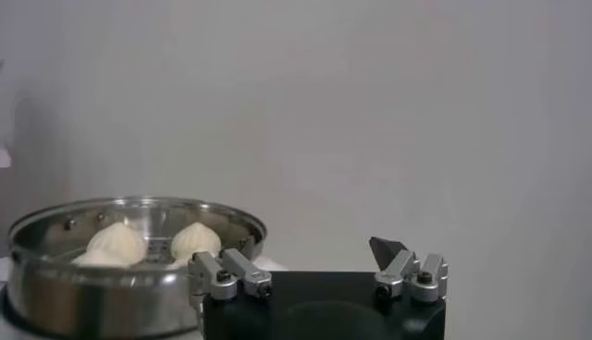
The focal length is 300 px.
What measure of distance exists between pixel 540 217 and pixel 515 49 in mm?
275

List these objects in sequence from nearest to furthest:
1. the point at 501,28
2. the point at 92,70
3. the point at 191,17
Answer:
1. the point at 501,28
2. the point at 191,17
3. the point at 92,70

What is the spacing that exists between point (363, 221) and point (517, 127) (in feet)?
0.966

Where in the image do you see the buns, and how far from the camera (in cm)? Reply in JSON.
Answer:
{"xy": [116, 242], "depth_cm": 41.7}

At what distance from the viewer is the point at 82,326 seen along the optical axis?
11.17 inches

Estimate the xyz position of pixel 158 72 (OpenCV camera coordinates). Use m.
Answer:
(-0.287, -0.202, 0.615)

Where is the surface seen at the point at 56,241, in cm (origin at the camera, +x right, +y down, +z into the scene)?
(-33.7, 9.8, 41.7)

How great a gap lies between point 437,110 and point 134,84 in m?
0.599

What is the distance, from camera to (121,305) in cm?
28.2

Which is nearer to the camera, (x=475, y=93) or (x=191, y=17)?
(x=475, y=93)

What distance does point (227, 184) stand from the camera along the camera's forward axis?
62.5 centimetres

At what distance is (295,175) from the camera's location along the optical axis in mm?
591

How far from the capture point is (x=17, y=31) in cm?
67.4

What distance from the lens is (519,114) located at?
48.1cm

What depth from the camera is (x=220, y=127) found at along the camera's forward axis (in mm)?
605

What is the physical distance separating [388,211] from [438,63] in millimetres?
262

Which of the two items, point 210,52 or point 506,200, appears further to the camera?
point 210,52

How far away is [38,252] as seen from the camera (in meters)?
0.389
